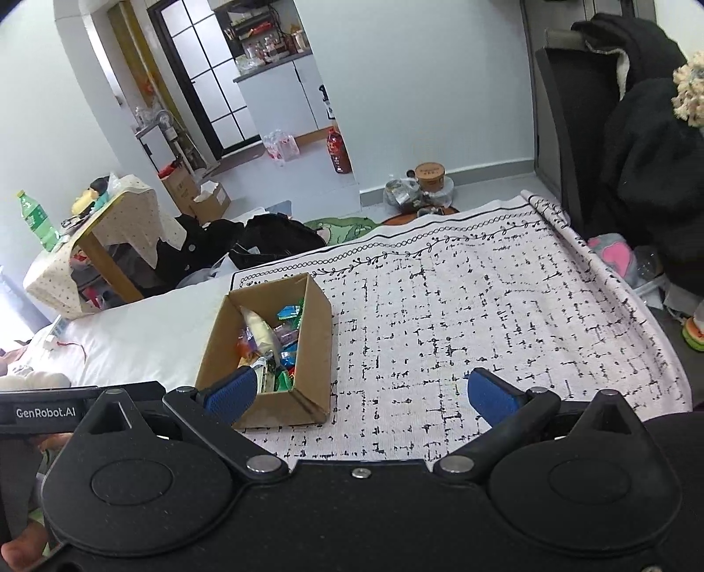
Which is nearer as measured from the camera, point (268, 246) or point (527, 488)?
point (527, 488)

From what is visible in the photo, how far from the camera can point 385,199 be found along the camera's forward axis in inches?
58.27

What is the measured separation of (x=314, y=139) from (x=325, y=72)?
1.402m

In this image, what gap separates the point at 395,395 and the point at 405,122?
131.1cm

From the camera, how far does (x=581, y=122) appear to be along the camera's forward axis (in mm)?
380

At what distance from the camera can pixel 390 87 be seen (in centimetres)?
123.2

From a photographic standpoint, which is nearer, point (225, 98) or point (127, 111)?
point (127, 111)

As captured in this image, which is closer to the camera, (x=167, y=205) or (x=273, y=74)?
(x=167, y=205)

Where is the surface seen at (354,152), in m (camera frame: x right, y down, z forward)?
(-0.039, -0.648, 1.467)

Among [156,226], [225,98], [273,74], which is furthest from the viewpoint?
[225,98]

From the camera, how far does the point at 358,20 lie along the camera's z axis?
39.85 inches

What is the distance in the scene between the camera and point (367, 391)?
0.427 metres

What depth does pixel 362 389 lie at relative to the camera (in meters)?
0.434

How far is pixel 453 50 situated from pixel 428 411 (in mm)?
1404

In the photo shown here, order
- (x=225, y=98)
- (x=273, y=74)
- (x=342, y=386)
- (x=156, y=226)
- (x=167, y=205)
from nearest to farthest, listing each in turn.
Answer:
(x=342, y=386) → (x=156, y=226) → (x=167, y=205) → (x=273, y=74) → (x=225, y=98)

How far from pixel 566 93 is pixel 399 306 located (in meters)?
0.442

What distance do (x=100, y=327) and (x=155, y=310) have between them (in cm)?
27.6

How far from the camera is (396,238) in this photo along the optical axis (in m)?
0.628

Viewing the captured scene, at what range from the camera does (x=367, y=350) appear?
47.8 cm

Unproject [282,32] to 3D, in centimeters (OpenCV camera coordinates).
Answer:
(-70.9, -226.6, 217.7)

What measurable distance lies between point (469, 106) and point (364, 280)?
1180 millimetres

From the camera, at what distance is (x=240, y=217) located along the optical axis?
193.4 centimetres

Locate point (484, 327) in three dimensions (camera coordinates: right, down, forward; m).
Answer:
(0.173, 0.054, 0.442)
